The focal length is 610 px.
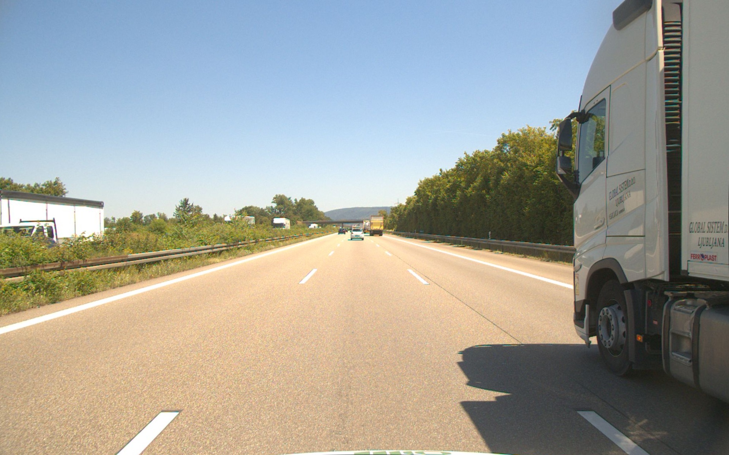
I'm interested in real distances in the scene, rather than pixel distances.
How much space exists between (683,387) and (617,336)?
4.01ft

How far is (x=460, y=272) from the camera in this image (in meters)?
21.0

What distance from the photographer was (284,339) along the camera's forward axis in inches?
333

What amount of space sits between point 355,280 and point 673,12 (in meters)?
13.3

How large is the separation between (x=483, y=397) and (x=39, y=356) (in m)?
5.22

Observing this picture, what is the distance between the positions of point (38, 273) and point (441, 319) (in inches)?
317

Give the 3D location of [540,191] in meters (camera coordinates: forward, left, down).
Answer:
(39.85, -11.02, -2.02)

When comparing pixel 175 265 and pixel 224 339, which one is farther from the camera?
pixel 175 265

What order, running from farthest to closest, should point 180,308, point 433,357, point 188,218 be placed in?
point 188,218 > point 180,308 > point 433,357

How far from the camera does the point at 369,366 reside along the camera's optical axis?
683 cm

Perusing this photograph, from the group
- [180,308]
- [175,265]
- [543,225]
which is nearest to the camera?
[180,308]

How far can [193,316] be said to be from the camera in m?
10.5

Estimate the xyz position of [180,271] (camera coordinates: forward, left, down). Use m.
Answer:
(21.08, 6.53, 1.57)

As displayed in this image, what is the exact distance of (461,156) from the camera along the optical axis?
69.9m

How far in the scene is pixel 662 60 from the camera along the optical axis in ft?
18.4

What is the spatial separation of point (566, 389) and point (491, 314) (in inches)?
196

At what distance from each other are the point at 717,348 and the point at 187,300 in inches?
409

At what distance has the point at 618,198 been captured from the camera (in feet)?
21.2

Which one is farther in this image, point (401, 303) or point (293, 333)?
point (401, 303)

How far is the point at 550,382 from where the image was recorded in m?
6.13

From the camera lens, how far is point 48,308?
1133 centimetres

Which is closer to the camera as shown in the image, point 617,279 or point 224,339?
point 617,279

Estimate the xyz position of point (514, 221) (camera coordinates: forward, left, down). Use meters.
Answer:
(47.70, -11.21, -0.16)
